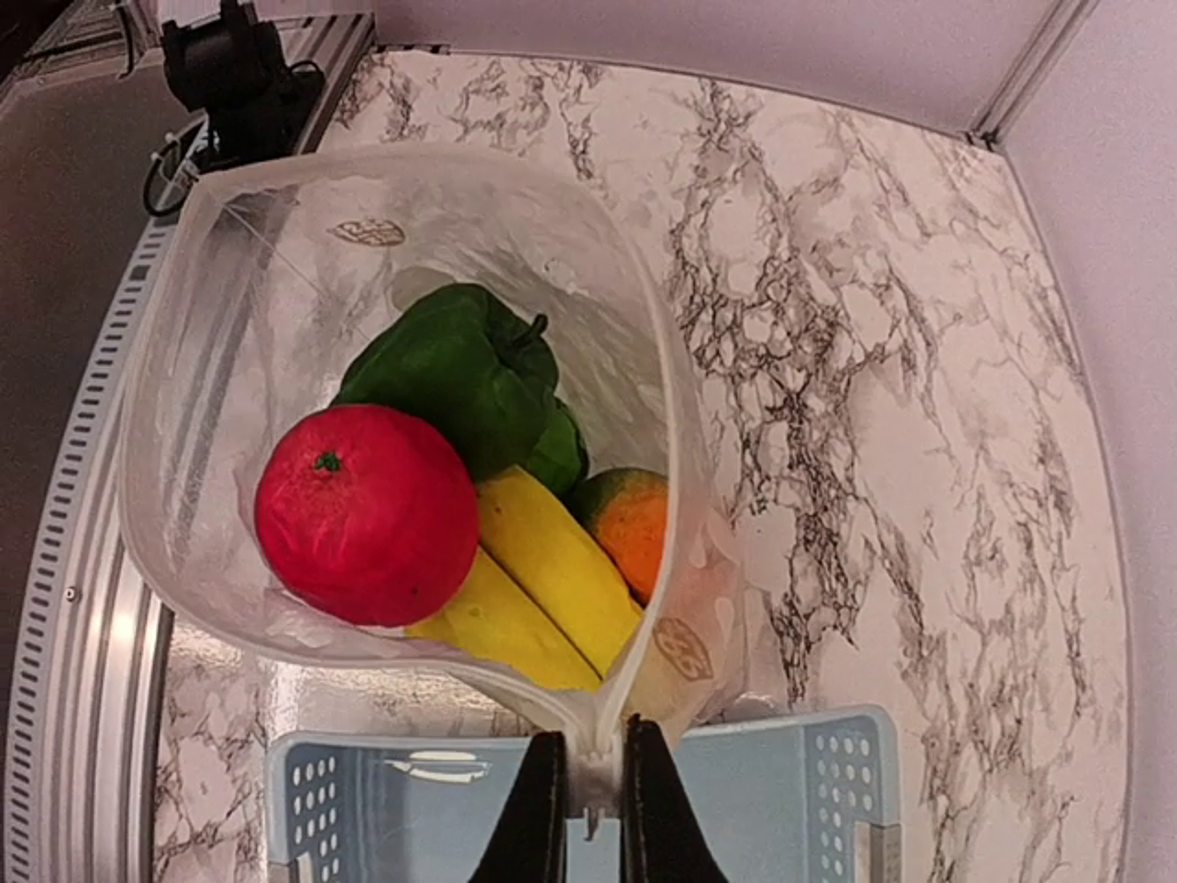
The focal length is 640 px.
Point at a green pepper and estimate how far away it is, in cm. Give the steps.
Position in the image: (460, 363)
Endpoints: (386, 331), (548, 418)
Size in pixels = sqrt((548 - 386)**2 + (418 - 331)**2) = 184 px
Actual size ~ 6.9 cm
Distance from the camera = focal length * actual size / size in pixels = 640 * 6.9 / 184 = 24.0 cm
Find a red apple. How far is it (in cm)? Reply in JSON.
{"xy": [365, 504], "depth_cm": 17.2}
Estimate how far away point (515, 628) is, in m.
0.214
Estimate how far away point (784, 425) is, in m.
0.408
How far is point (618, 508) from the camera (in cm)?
25.0
